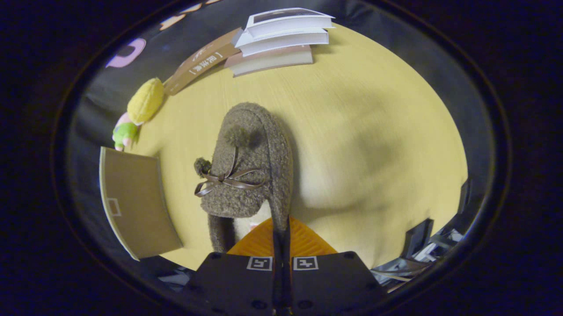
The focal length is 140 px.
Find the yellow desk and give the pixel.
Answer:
[374,131]

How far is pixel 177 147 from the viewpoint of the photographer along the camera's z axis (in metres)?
0.247

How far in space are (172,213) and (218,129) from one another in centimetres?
24.9

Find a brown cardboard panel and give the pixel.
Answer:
(132,202)

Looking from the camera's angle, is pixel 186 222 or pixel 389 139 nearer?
pixel 389 139

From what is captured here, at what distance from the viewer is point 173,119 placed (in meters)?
0.268

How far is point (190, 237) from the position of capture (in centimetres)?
22.0

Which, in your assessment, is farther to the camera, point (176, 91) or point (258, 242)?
point (176, 91)

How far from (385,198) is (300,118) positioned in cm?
16.4

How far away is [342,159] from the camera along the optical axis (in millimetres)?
165

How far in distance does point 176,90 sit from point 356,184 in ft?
1.622

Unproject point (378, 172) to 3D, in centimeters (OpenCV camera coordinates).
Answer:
(11.4, 1.2, 15.1)

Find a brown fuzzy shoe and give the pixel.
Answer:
(246, 166)

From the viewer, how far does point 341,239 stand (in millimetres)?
153

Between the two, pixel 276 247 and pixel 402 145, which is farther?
pixel 402 145

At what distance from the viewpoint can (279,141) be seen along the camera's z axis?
13.4 centimetres

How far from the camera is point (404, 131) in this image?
14.4cm

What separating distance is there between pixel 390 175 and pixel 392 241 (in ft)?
0.365

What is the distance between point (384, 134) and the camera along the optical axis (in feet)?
0.502

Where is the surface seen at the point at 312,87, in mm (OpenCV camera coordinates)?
(41, -130, 185)
